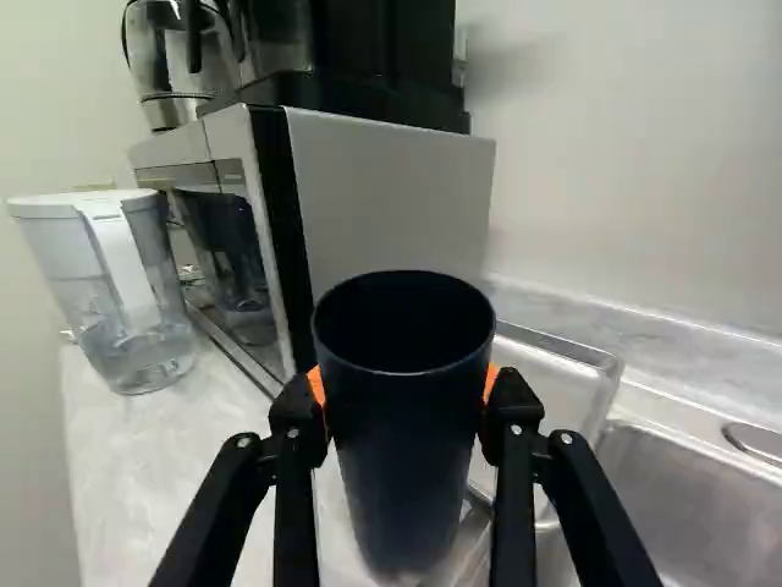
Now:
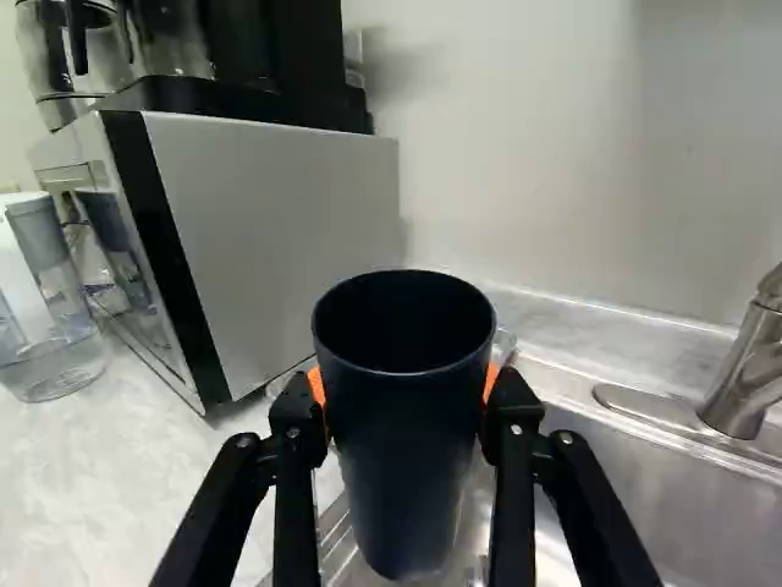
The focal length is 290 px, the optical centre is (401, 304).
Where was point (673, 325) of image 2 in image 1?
out of view
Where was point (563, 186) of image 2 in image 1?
[693, 193]
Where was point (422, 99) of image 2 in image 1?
[521, 98]
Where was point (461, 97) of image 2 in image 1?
[569, 94]
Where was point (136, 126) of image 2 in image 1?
[278, 121]
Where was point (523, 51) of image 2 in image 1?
[652, 45]
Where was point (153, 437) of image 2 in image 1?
hidden
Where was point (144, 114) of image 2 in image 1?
[286, 109]
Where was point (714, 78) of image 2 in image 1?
out of view
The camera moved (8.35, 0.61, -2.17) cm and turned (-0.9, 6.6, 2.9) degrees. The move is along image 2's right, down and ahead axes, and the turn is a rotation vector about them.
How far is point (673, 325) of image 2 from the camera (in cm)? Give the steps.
Same point in image 1: out of view, so can't triangulate
Depth by eye ≈ 37.7 cm
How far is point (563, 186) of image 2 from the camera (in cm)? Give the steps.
Same point in image 1: (693, 193)
Lens distortion: too large to triangulate
Depth by eye ≈ 41.3 cm
